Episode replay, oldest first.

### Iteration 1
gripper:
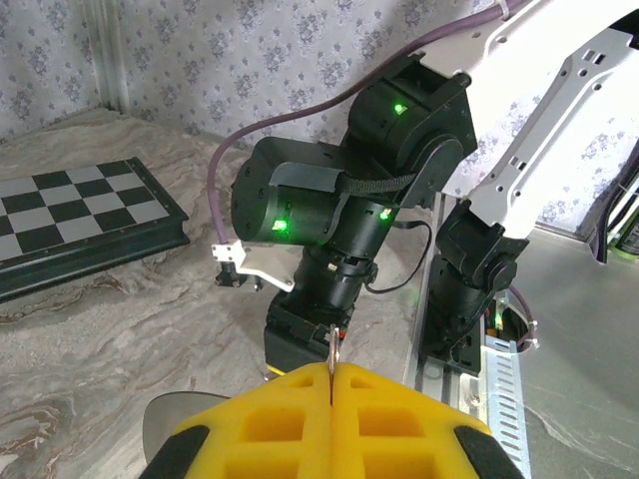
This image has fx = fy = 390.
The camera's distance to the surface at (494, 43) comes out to 25.3 cm.
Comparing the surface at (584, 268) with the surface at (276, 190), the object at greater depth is the surface at (584, 268).
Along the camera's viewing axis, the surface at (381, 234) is 29.8 cm out.
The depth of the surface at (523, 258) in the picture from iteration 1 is 63.9 cm.

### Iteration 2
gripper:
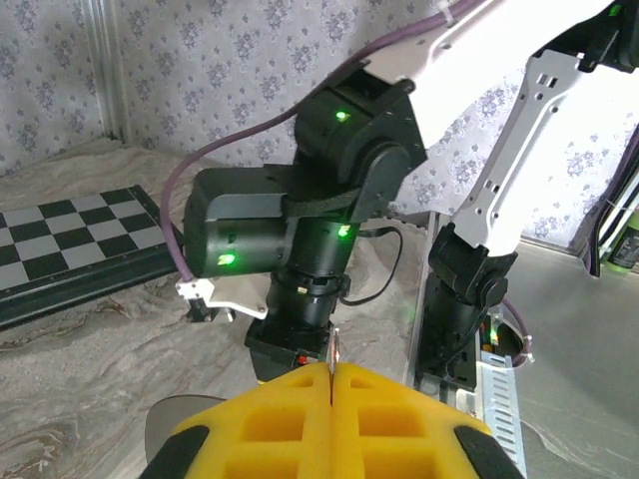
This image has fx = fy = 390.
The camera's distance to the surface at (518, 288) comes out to 62.3 cm.
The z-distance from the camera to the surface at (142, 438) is 35.0 cm.
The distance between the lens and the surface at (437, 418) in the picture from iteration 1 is 6.6 cm.
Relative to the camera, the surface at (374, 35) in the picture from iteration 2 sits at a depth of 66.5 cm.
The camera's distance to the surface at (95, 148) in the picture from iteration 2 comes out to 79.6 cm.
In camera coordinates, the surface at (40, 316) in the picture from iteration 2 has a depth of 43.7 cm.
